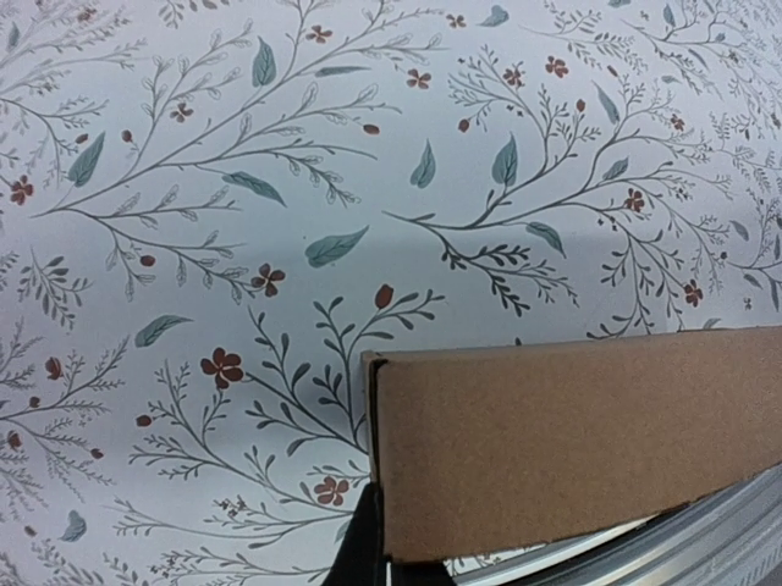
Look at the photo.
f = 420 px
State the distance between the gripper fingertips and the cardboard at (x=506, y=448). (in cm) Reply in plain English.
I'd put it at 3.4cm.
